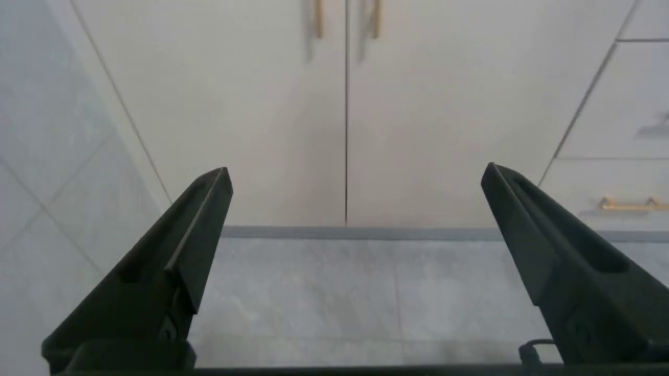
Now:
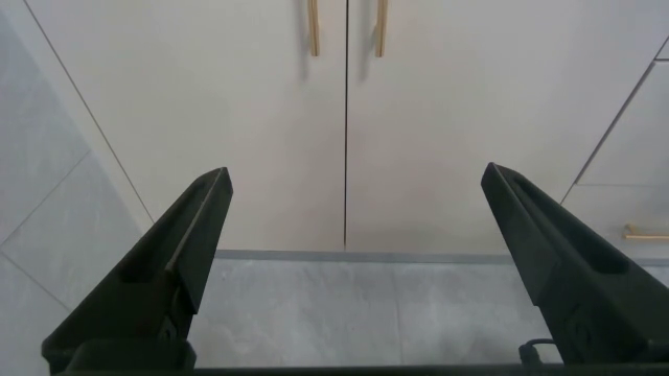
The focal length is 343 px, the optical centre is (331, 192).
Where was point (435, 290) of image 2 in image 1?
[430, 264]
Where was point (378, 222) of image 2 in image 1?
[377, 197]
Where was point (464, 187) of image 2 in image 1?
[454, 162]
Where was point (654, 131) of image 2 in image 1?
[623, 107]
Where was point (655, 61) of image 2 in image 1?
[617, 41]
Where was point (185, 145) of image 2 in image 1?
[202, 123]
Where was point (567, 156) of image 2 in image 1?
[546, 131]
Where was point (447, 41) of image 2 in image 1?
[435, 24]
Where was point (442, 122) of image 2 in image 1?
[433, 100]
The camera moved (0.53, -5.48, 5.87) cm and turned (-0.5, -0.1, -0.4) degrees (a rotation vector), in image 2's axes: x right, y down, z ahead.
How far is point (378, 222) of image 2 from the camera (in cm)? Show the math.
Same point in image 1: (377, 197)
Lens distortion: small
Corrected for the turn = (377, 197) rotated by (0.5, 0.1, 0.4) degrees = (378, 194)
Disparity in y = 194 - 222 = -28 px
Pixels from centre = 194 - 192 = 2 px
Depth = (focal length * move down - pixels from centre * move ahead) / disparity = (343 * (-5.48) - 2 * 5.87) / (-28) = (-1879.64 - 11.74) / (-28) = -1891.38 / (-28) = 67.5 cm
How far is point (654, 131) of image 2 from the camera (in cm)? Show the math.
Same point in image 1: (623, 107)
Lens distortion: too large to triangulate
Depth ~ 51.8 cm
